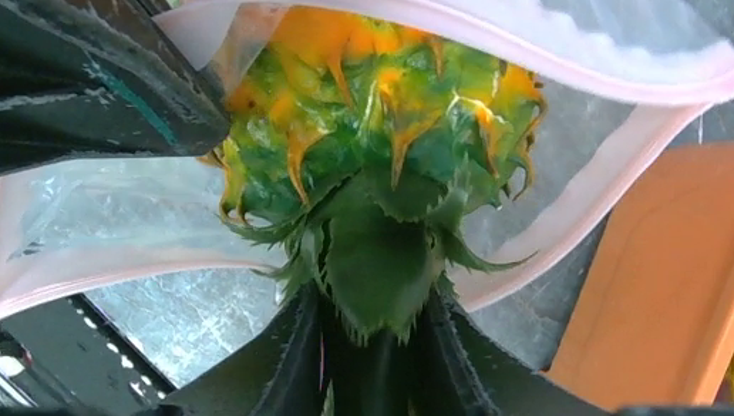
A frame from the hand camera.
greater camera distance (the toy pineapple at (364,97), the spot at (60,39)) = the toy pineapple at (364,97)
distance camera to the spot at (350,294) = 12.0 cm
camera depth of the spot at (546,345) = 43.3 cm
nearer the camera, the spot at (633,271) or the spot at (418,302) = the spot at (418,302)
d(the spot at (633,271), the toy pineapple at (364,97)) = 28.3 cm
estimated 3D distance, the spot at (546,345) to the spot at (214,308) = 23.2 cm
